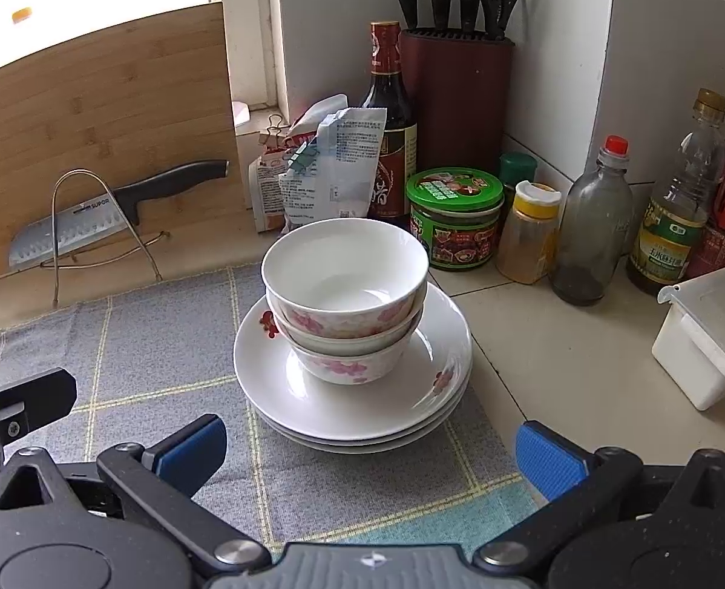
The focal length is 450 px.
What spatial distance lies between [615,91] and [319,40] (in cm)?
33.6

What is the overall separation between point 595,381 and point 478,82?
0.33 meters

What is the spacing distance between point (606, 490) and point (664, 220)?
1.398 feet

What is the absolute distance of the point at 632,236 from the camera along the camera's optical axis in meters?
0.45

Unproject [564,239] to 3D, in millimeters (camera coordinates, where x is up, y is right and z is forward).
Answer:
(56, 197, 409)

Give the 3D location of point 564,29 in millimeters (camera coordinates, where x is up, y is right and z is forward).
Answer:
(265, 197, 357)

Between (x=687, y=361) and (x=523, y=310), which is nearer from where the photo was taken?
(x=687, y=361)

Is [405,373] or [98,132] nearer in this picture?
[405,373]

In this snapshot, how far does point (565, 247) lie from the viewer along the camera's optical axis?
411mm

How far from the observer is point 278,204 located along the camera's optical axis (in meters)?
0.52

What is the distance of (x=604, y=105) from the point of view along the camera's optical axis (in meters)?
0.35

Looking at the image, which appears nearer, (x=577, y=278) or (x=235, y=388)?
(x=235, y=388)

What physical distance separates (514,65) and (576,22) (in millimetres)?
125

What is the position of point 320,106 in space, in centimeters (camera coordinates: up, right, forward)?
(22.4, -5.0, 50.1)

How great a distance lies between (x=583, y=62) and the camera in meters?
0.35

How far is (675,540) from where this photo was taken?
46 millimetres

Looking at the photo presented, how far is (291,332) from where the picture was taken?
0.28m

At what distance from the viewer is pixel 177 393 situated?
355 millimetres

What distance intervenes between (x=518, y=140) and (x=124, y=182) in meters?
0.45

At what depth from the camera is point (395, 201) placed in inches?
20.07

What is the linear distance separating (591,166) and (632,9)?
0.17 m
